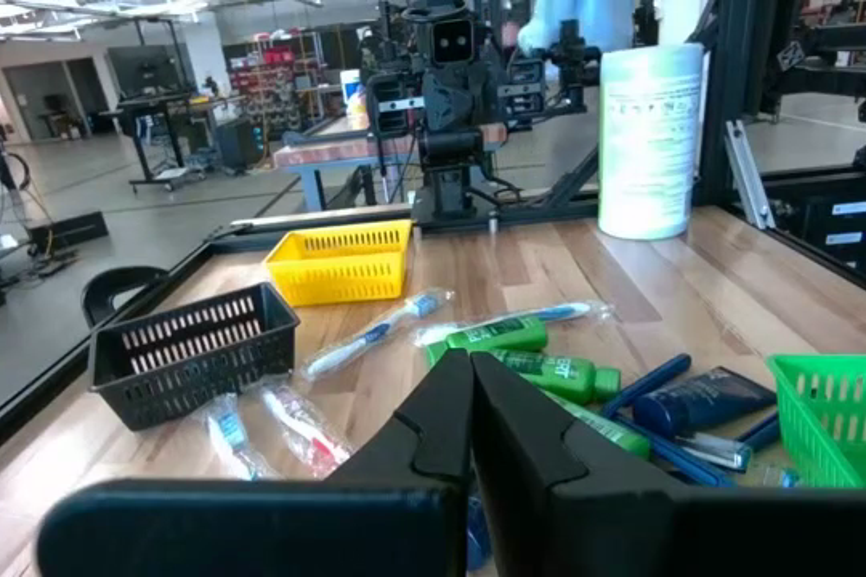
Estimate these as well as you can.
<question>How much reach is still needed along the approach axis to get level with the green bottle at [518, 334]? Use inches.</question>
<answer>11.2 in along the approach axis.</answer>
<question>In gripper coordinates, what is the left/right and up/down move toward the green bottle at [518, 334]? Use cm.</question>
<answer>The gripper should go 6.7 cm right and 11.7 cm down.</answer>
